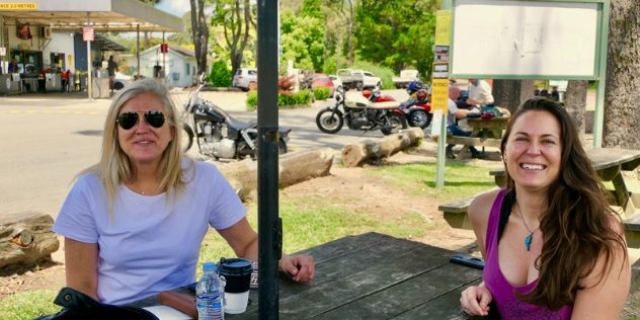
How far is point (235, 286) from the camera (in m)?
2.039
